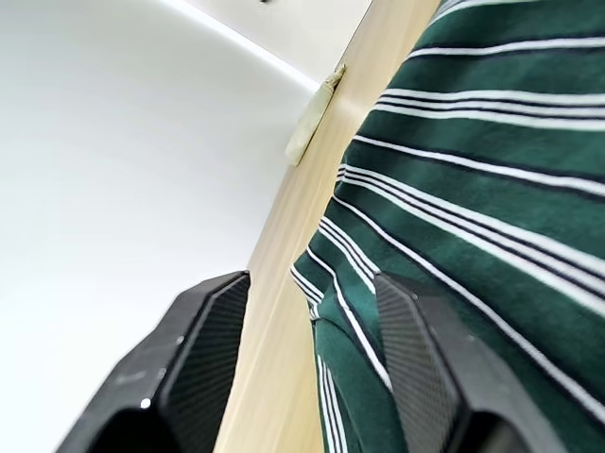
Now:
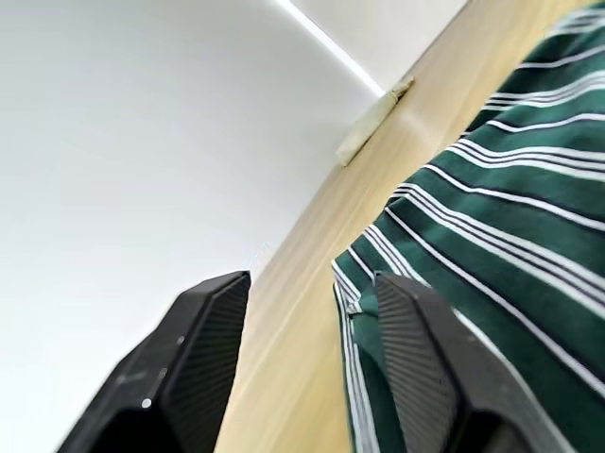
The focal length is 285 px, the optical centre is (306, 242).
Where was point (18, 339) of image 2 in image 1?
out of view
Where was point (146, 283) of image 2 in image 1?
[114, 335]
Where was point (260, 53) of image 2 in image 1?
[185, 69]
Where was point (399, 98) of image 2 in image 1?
[334, 88]
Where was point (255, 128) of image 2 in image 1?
[197, 146]
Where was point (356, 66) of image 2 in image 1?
[287, 65]
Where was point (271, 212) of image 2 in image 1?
[234, 228]
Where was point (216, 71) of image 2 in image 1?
[142, 95]
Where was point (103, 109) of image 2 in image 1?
[26, 160]
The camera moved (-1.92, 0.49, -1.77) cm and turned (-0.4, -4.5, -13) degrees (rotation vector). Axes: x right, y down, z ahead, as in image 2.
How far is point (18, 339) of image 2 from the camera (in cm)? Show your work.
Match in image 1: out of view, so can't triangulate
Depth by eye ≈ 48.2 cm
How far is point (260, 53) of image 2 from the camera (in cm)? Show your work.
Match in image 1: (185, 69)
Lens distortion: small
With the camera's turn undone = (185, 69) rotated by (0.4, 4.5, 13) degrees = (251, 51)
Shift in x = 251 - 260 = -9 px, too small to triangulate
Depth by eye ≈ 72.9 cm
